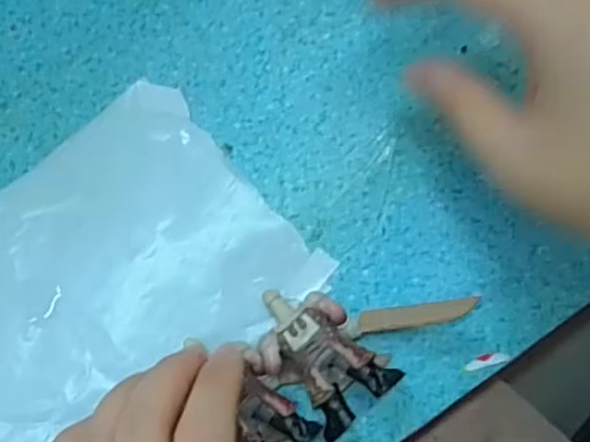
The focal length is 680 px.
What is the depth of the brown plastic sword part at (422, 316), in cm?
27.2
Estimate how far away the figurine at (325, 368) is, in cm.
26.6
